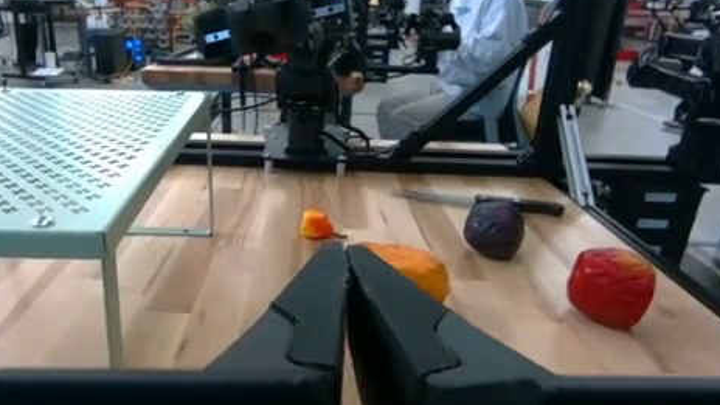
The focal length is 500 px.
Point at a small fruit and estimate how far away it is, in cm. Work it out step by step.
Pixel: (612, 278)
Edge pixels: (599, 323), (624, 249)
Size in the image = √((624 − 599)² + (323 − 249)²) = 78 px
Actual size ≈ 6.3 cm
Distance from the camera = focal length × actual size ÷ size in the image = 500 × 6.3 ÷ 78 = 40.4 cm
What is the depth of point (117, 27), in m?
3.667
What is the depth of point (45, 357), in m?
0.360
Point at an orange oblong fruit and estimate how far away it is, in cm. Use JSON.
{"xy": [415, 263], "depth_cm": 40.6}
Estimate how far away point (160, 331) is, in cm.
39.3
